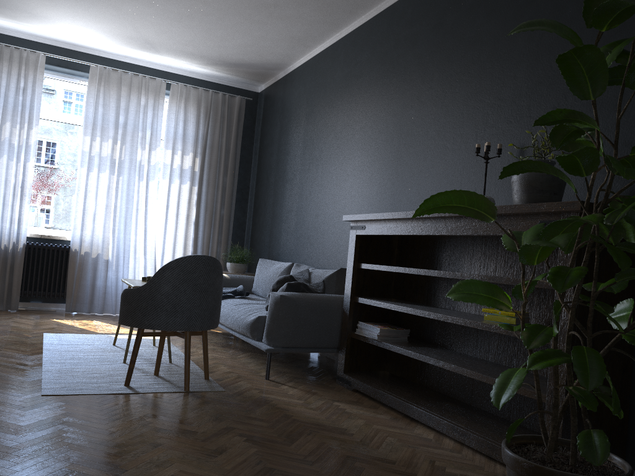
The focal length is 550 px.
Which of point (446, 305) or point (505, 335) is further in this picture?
point (446, 305)

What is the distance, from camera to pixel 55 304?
617cm

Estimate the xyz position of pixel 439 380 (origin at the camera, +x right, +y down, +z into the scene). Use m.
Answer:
(0.76, 0.83, 3.42)

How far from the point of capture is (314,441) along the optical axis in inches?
101

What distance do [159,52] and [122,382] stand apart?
422cm

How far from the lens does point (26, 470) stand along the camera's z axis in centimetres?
196

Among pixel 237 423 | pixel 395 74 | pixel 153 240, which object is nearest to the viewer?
pixel 237 423

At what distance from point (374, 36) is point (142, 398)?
3.38 meters

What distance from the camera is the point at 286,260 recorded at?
19.3 ft

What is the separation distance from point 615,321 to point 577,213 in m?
0.65

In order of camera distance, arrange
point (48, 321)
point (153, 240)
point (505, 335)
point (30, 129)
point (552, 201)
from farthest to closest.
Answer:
point (153, 240) → point (30, 129) → point (48, 321) → point (505, 335) → point (552, 201)

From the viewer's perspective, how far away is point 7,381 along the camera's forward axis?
10.2ft

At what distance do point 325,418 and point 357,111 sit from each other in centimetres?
279

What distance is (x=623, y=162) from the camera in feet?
6.26

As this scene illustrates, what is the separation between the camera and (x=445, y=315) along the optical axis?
2.91 metres

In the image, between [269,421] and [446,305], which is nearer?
[269,421]

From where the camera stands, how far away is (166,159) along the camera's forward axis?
21.4ft

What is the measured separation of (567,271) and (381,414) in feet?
5.91

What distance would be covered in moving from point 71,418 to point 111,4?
397 centimetres

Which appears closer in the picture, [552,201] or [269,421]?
[552,201]

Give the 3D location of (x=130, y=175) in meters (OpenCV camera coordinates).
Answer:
(-2.14, -0.82, 6.31)

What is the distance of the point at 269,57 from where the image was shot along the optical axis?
6.03 m

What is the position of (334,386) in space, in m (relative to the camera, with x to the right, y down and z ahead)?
(0.12, 0.94, 3.72)
